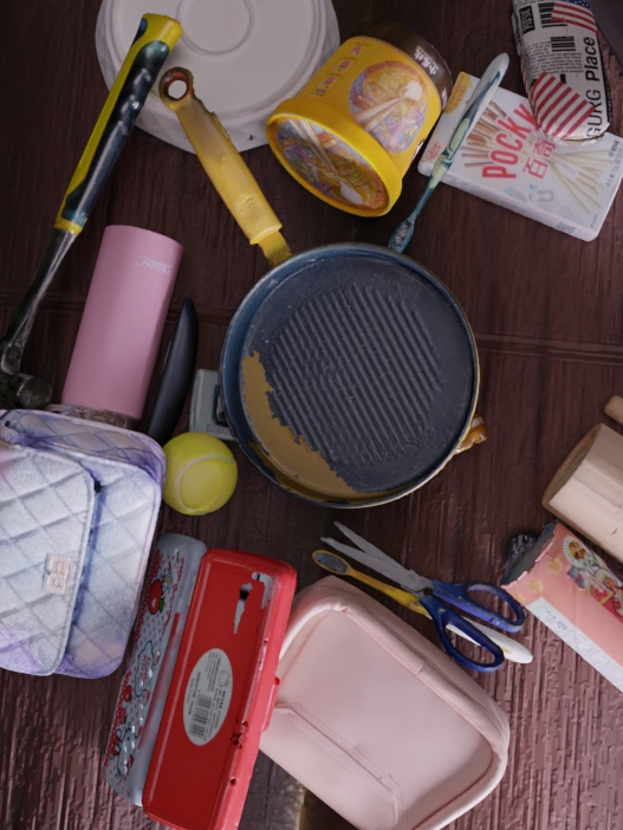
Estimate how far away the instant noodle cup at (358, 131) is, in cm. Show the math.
Edges: (399, 26), (314, 196)
Actual span ≈ 15.1 cm
Apparent span = sqrt((399 - 314)^2 + (196 - 26)^2) = 190 px
Focal length ≈ 1080 px
Depth = focal length * actual span / apparent span = 1080 * 15.1 / 190 = 85.8 cm
